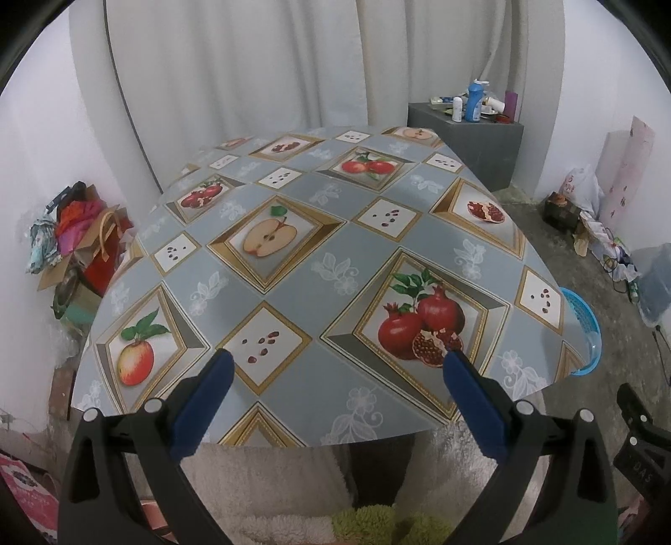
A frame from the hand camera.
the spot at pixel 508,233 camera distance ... 28 centimetres
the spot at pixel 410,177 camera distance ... 37 centimetres
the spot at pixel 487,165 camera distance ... 97 centimetres
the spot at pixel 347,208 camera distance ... 33 centimetres
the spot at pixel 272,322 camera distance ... 23 centimetres
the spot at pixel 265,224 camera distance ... 32 centimetres
